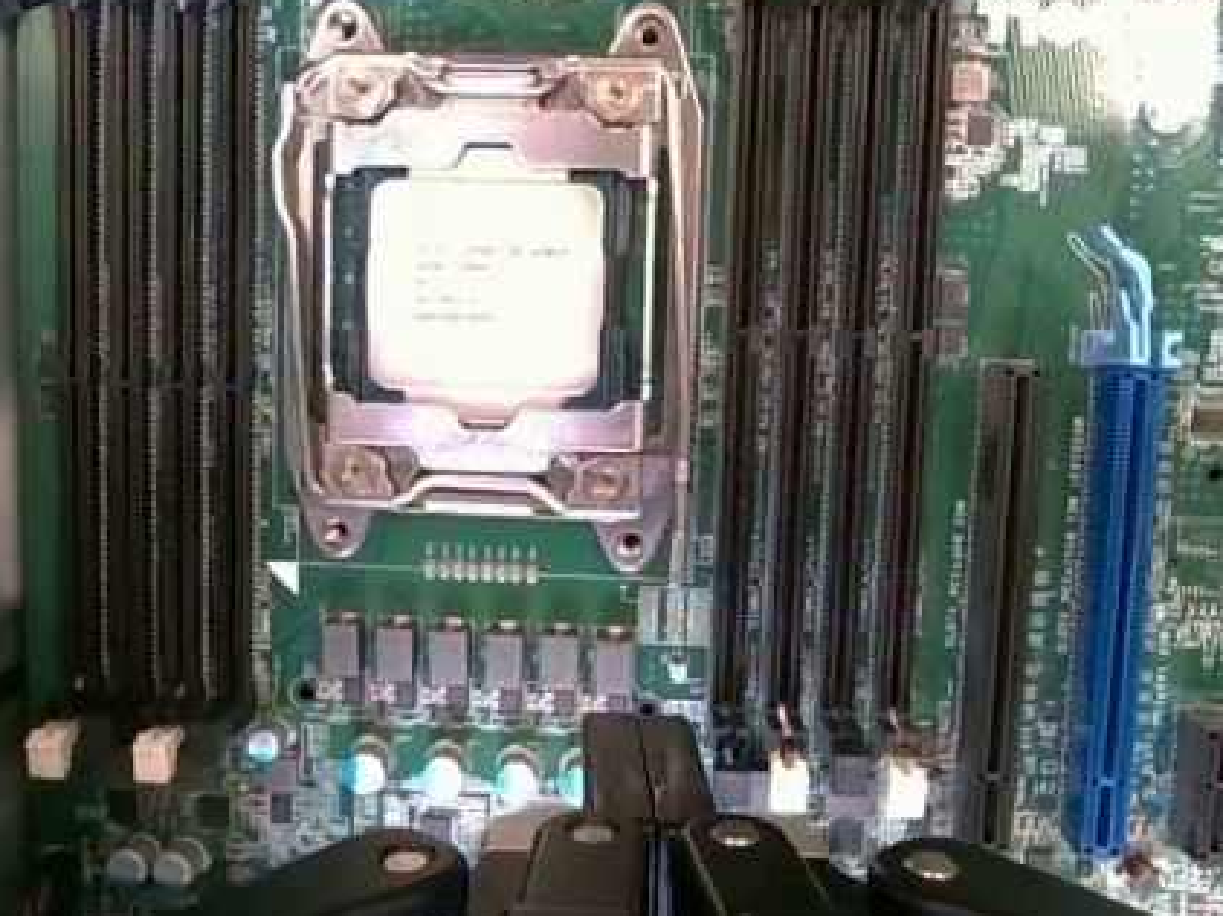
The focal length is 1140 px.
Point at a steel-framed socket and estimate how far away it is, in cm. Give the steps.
Position in the image: (320, 308)
Edge pixels: (285, 284), (703, 292)
Apparent span = sqrt((703 - 285)^2 + (292 - 284)^2) = 418 px
Actual span ≈ 7.6 cm
Depth = focal length * actual span / apparent span = 1140 * 7.6 / 418 = 20.7 cm
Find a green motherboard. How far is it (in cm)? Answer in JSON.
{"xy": [1073, 163], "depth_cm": 20.4}
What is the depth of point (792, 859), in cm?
10.5
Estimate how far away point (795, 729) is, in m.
0.208
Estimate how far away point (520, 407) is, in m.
0.208
